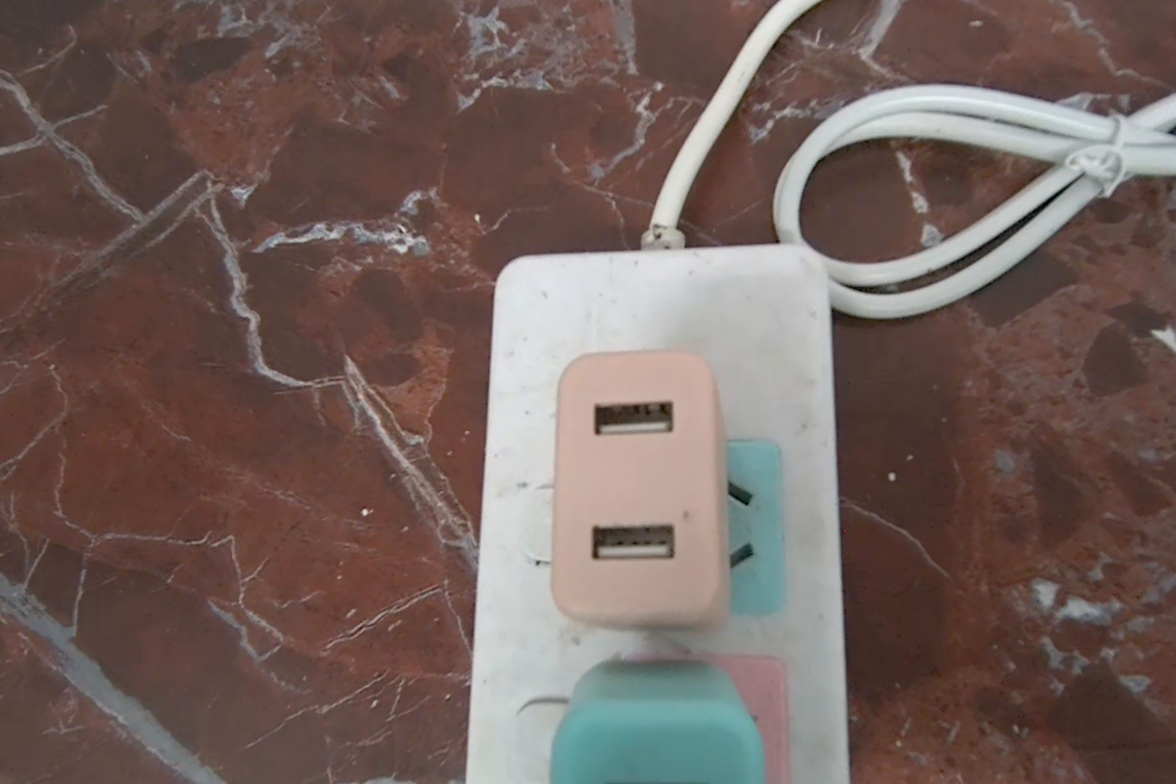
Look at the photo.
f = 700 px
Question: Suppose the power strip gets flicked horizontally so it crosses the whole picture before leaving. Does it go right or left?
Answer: left

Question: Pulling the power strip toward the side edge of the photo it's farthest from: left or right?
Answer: left

